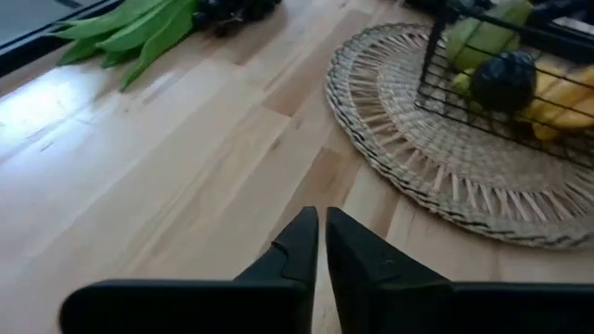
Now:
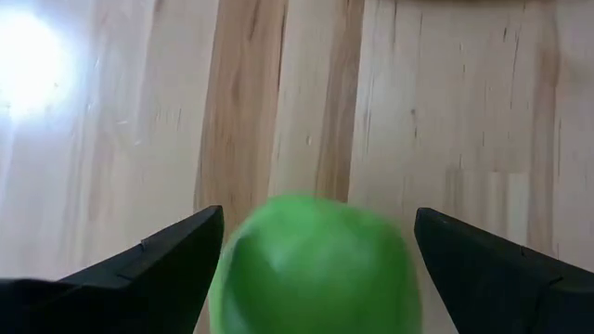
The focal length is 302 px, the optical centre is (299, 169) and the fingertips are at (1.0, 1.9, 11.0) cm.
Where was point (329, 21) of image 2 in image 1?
[374, 205]
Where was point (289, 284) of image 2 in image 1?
out of view
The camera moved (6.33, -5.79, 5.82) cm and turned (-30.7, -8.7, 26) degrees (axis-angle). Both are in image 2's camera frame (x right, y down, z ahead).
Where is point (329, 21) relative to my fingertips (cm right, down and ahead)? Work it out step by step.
In image 1: (374, 205)
Lens distortion: small
Corrected for the turn = (374, 205) rotated by (30.7, 8.7, -26) degrees = (406, -20)
Shift in x = 406 - 329 = 77 px
Pixels from centre = 406 - 299 = 107 px
Depth = (focal length · move right - pixels from centre · move ahead) / shift = (302 · 6.33 - 107 · 5.82) / 77 = (1911.66 - 622.74) / 77 = 1288.92 / 77 = 16.7 cm
Right of the camera = (x - centre x) · depth / focal length = (329 - 299) · 16.7 / 302 = 1.7 cm
Down from the camera = (y - centre y) · depth / focal length = (21 - 169) · 16.7 / 302 = -8.2 cm
From the fingertips = (right, down, depth) - fingertips = (1.7, -8.2, 16.7) - (1.0, 1.9, 11.0) = (0.7, -10.1, 5.7) cm
Is that point where the fingertips would close? no
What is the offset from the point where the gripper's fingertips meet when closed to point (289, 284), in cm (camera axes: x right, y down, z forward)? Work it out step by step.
In image 1: out of view, so can't triangulate
Estimated depth ≈ 11.0 cm
Right of the camera = (x - centre x) · depth / focal length = (289 - 299) · 11.0 / 302 = -0.4 cm
Down from the camera = (y - centre y) · depth / focal length = (284 - 169) · 11.0 / 302 = 4.2 cm
From the fingertips = (right, down, depth) - fingertips = (-0.4, 4.2, 11.0) - (1.0, 1.9, 11.0) = (-1.4, 2.3, 0.0) cm
Is that point where the fingertips would close? no
